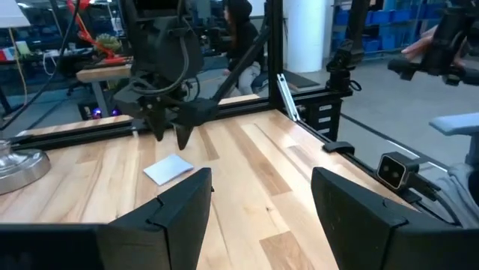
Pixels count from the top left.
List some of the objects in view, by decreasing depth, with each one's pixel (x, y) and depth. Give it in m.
blue storage bin: [388, 42], 5.062 m
blue storage bin: [417, 11], 4.794 m
blue storage bin: [398, 15], 4.760 m
blue storage bin: [384, 16], 4.721 m
white column: [306, 20], 4.332 m
wooden desk: [87, 76], 1.772 m
white paper square: [167, 169], 0.485 m
silver metal lamp base: [19, 169], 0.466 m
black square camera: [394, 168], 0.376 m
wooden desk: [263, 214], 0.363 m

